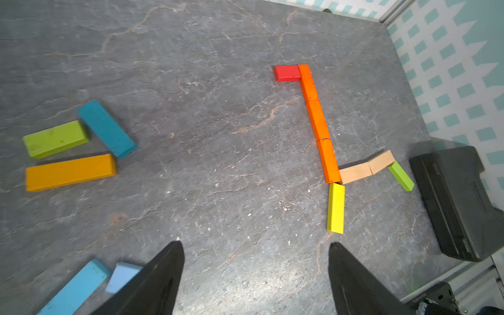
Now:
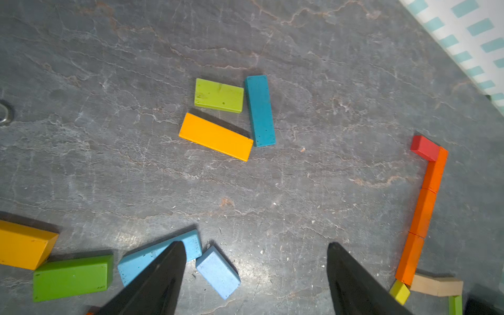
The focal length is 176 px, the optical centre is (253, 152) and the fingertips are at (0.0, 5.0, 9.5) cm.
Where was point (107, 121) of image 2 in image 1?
out of view
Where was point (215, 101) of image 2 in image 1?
[51, 144]
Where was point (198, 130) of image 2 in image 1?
[46, 175]
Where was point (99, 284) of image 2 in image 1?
out of view
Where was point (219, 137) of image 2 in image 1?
[72, 170]
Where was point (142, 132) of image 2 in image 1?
out of view
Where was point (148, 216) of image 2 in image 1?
[36, 276]
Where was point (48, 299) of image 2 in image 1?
out of view
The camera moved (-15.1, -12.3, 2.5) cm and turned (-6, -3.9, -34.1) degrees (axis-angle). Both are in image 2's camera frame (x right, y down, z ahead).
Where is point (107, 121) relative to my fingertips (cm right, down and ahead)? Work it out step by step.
Match in image 1: out of view, so can't triangulate
Estimated depth ≈ 20.0 cm
Right of the camera ≈ -16.7 cm
Down from the camera ≈ -3.3 cm
From the fingertips = (right, down, depth) - fingertips = (-16.7, -3.3, 20.0) - (0.0, 5.0, 9.5) = (-16.7, -8.3, 10.5) cm
Would closing now pinch that exact spot? no
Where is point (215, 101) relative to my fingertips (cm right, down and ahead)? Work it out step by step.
Match in image 1: (51, 144)
Lens distortion: small
Without the rotation = (51, 144) rotated by (6, 3.9, 34.1) degrees = (111, 21)
Shift in x = 111 - 215 = -104 px
Pixels from centre = 111 - 253 = -142 px
Depth = (focal length × move right - pixels from centre × move ahead) / shift = (176 × (-15.1) - (-142) × 2.5) / (-104) = (-2657.6 - (-355)) / (-104) = -2302.6 / (-104) = 22.1 cm
Right of the camera ≈ -4.9 cm
Down from the camera ≈ -6.1 cm
From the fingertips = (right, down, depth) - fingertips = (-4.9, -6.1, 22.1) - (0.0, 5.0, 9.5) = (-4.9, -11.1, 12.6) cm
Would closing now pinch that exact spot? no
